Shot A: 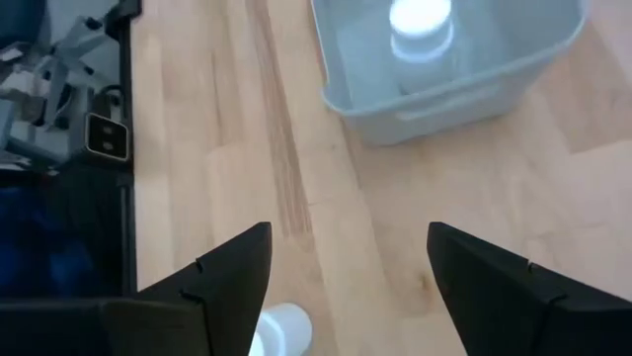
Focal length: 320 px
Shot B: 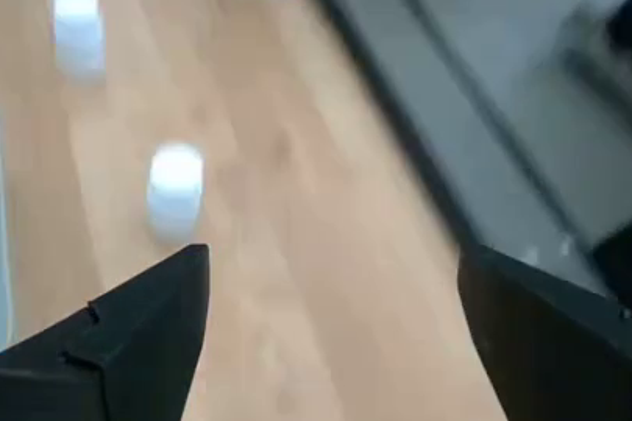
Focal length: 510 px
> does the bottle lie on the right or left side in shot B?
left
